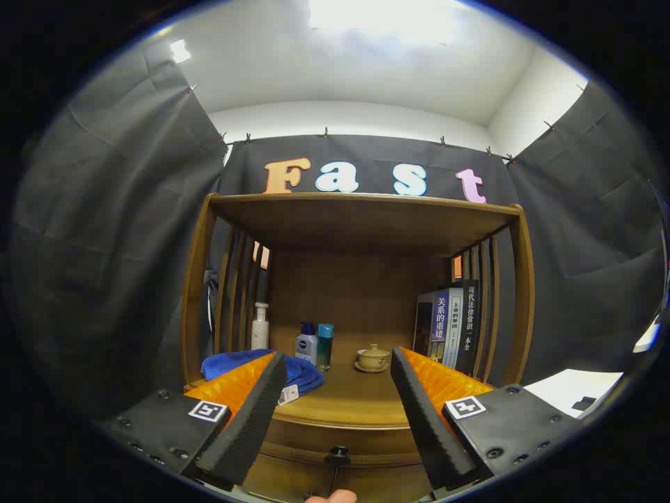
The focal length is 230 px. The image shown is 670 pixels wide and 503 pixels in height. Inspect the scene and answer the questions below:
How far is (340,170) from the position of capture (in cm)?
140.1

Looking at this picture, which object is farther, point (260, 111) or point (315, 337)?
point (260, 111)

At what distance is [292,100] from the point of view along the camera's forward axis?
5.963 feet

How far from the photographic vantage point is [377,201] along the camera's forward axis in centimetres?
36.0

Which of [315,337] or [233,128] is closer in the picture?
[315,337]

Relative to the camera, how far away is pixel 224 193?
1492mm

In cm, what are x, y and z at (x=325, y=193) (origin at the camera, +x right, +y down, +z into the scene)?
(-1.6, -11.0, 37.1)

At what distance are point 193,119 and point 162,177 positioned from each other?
0.62 meters

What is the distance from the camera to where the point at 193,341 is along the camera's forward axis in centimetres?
32.1

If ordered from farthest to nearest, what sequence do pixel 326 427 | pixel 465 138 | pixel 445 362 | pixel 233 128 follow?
1. pixel 233 128
2. pixel 465 138
3. pixel 445 362
4. pixel 326 427

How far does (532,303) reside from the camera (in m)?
0.26

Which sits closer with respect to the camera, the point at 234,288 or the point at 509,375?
the point at 509,375

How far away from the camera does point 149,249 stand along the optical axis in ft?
2.62

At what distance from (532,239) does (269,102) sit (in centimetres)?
266.9

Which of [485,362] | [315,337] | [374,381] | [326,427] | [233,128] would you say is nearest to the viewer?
[326,427]

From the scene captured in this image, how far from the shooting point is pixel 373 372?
52.5cm

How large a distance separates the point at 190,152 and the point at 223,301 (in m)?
1.30

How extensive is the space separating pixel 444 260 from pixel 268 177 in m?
1.30

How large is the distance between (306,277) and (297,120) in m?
1.76

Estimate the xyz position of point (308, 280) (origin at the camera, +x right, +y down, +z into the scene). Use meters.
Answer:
(-0.086, 0.106, 0.722)

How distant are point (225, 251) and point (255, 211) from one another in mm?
139

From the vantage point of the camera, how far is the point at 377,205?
373 millimetres

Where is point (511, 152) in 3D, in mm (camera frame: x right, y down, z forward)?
(1547, -1033, 1376)
